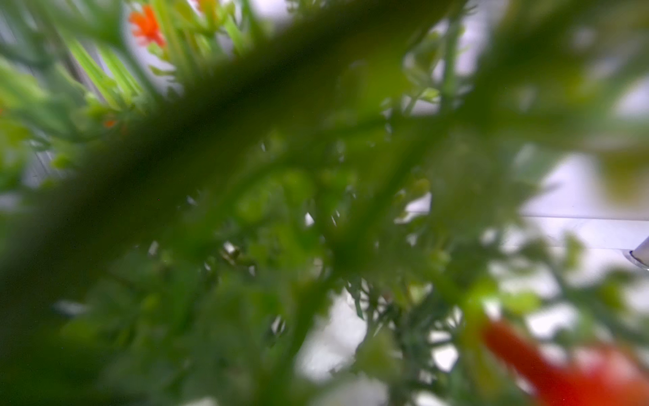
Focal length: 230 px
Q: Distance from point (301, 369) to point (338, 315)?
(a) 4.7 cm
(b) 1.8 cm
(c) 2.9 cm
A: (a) 4.7 cm
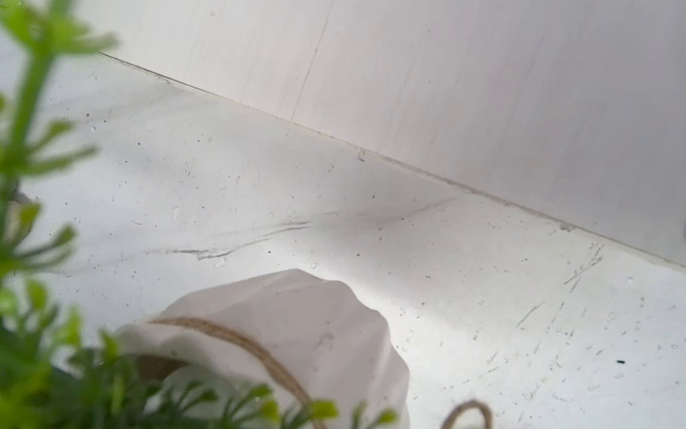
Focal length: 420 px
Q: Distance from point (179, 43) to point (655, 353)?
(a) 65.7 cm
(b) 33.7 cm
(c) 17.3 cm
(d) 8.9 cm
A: (b) 33.7 cm
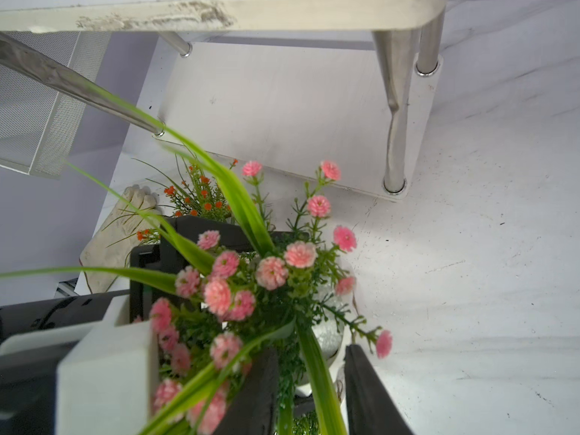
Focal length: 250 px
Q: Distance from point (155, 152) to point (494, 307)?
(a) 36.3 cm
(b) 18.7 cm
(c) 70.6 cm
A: (c) 70.6 cm
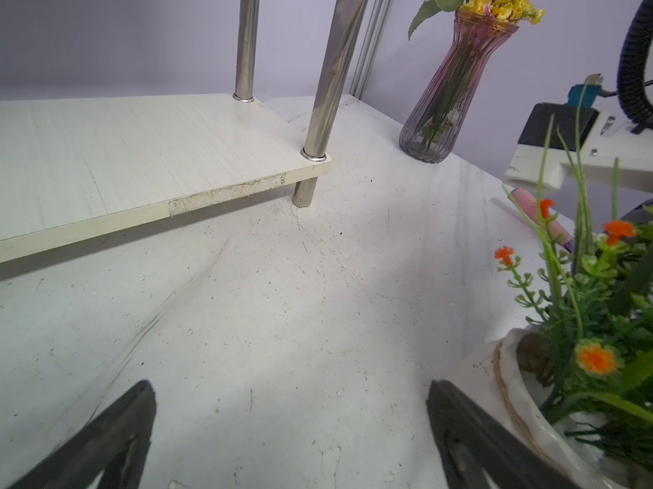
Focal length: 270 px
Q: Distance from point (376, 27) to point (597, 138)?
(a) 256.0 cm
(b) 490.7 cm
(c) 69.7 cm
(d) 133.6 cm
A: (c) 69.7 cm
